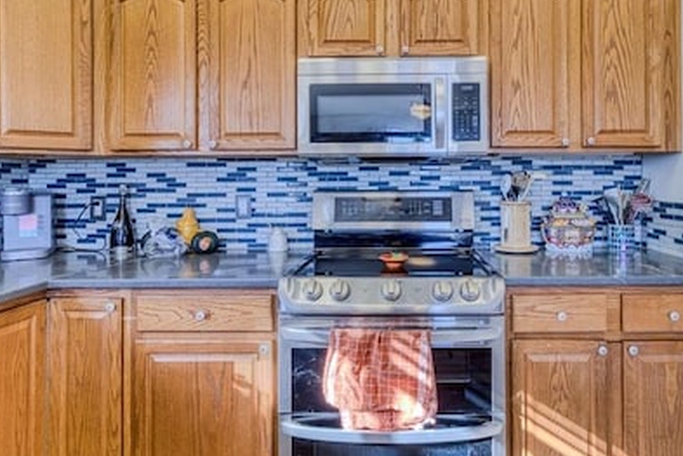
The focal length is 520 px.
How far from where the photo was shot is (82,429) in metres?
2.04

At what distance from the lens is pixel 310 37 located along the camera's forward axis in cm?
216

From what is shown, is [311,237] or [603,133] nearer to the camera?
[603,133]

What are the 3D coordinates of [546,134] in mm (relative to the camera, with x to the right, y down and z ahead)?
(874, -396, 2093)

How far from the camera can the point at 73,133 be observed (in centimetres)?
224

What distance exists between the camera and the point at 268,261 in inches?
90.0

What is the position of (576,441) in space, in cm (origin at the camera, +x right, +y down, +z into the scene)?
(84, 75, 185)

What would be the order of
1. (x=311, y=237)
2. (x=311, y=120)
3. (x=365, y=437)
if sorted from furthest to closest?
(x=311, y=237) → (x=311, y=120) → (x=365, y=437)

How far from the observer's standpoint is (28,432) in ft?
6.48

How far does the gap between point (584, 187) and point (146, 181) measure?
2.13 meters

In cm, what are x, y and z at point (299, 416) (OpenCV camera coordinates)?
(-13, 64, 189)

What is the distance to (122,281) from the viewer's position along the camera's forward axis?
1.97 meters

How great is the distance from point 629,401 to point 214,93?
200 cm

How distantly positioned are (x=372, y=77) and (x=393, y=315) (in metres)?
0.97

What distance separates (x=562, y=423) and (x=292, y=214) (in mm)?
1457

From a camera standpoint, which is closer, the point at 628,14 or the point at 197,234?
the point at 628,14

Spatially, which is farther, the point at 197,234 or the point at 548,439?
the point at 197,234

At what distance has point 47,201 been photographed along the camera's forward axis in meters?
2.47

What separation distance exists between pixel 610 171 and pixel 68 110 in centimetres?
244

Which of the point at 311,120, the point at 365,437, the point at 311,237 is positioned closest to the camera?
the point at 365,437

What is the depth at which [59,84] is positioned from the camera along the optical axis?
2188 mm

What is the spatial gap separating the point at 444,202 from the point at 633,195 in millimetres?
873

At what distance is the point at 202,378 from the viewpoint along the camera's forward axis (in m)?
1.98
